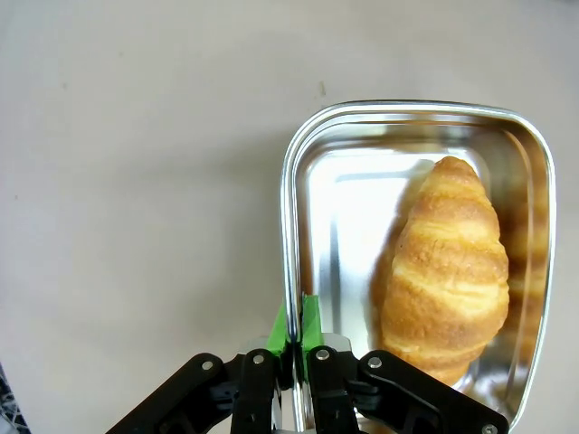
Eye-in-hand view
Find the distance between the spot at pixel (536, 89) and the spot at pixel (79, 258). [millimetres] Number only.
410
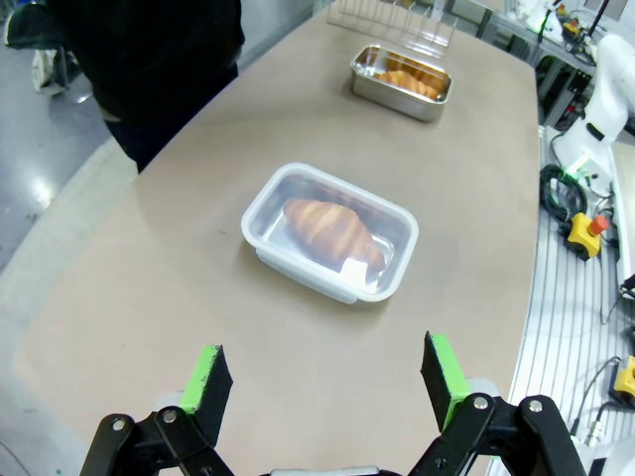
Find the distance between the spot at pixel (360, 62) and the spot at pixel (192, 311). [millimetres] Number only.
559
